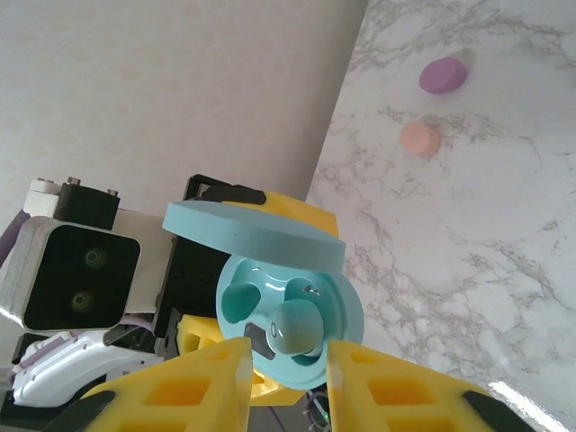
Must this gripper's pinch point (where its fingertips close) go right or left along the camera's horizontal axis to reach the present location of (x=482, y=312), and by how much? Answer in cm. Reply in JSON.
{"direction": "right", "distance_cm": 21.1}

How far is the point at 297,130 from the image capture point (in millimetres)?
773

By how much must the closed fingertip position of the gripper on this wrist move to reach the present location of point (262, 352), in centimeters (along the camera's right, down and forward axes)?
(-0.9, 0.8, 2.2)

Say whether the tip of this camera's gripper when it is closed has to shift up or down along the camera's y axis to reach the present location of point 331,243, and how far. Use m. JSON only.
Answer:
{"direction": "up", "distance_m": 0.029}

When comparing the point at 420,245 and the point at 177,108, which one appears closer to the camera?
the point at 420,245

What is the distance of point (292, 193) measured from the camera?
32.02 inches

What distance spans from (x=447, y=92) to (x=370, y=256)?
0.257 m

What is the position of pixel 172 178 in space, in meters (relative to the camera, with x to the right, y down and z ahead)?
(-0.224, -0.078, 0.686)

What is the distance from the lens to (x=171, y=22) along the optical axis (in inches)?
23.90

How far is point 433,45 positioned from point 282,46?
1.008 feet

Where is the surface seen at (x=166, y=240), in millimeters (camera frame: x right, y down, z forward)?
(-64, 12, 188)

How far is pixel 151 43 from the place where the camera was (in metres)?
0.603

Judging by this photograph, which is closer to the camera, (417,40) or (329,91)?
(417,40)

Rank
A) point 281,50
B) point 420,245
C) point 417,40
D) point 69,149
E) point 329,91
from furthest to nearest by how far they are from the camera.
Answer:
1. point 329,91
2. point 281,50
3. point 69,149
4. point 417,40
5. point 420,245

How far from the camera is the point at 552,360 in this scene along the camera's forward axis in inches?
12.63

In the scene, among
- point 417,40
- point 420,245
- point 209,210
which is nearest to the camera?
point 209,210

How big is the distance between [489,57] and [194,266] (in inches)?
17.62

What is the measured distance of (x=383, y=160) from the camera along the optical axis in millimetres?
566

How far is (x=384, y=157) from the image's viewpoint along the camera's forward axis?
565 millimetres

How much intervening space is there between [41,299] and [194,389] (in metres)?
0.092

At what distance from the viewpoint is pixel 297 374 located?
105 millimetres

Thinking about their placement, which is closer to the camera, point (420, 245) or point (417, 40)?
point (420, 245)

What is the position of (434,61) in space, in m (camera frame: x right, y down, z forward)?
(0.197, -0.212, 0.475)

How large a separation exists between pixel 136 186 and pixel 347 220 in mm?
395

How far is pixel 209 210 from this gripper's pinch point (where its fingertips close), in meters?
0.044

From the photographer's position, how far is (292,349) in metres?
0.099

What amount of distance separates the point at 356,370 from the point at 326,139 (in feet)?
2.259
